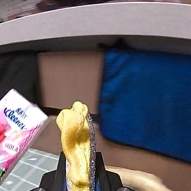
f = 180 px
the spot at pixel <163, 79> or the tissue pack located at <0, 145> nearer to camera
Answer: the tissue pack located at <0, 145>
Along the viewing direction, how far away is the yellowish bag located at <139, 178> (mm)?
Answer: about 337 millimetres
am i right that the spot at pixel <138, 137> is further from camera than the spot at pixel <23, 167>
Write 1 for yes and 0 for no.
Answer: 0
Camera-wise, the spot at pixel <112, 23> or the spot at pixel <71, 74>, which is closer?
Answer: the spot at pixel <112, 23>
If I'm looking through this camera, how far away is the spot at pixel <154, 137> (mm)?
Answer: about 328 millimetres
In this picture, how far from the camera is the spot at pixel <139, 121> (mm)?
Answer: about 328 millimetres
